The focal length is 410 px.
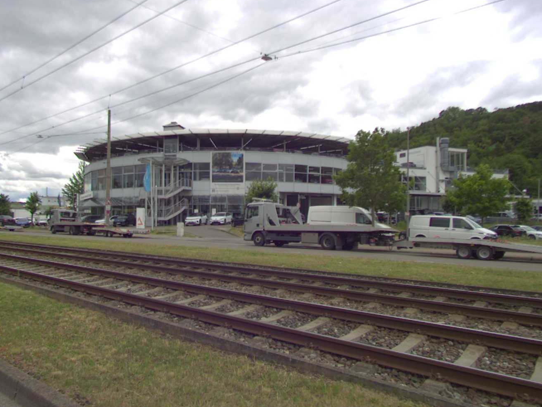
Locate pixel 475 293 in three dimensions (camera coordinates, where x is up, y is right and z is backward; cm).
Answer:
(-159, 367, -801)

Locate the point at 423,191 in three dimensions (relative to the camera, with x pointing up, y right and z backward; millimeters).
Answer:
(2112, 26173, -76004)

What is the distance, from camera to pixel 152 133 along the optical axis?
53.6 meters

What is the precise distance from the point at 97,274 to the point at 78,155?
66941 mm

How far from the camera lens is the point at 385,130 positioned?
2709 centimetres

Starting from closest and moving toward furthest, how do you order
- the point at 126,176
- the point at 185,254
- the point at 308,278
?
1. the point at 308,278
2. the point at 185,254
3. the point at 126,176

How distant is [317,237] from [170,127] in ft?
131

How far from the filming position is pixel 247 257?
13861 mm

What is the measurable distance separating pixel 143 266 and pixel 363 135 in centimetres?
1929

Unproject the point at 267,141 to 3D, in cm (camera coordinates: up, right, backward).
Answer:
(860, -68, -5912)

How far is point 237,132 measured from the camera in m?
54.0

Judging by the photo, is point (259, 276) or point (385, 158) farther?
point (385, 158)

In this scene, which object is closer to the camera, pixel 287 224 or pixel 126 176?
pixel 287 224

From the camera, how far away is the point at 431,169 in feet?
250

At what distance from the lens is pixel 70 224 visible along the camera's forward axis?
3779 cm

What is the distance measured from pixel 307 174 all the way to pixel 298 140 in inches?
428

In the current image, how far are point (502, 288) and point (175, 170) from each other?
49.7 metres

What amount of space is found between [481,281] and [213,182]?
47.3 m

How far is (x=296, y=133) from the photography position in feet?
183

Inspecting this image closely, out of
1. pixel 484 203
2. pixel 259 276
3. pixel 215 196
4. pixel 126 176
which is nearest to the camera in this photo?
pixel 259 276

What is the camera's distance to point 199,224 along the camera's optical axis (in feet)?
161

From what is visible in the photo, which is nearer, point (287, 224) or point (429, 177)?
point (287, 224)

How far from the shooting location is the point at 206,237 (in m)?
37.0
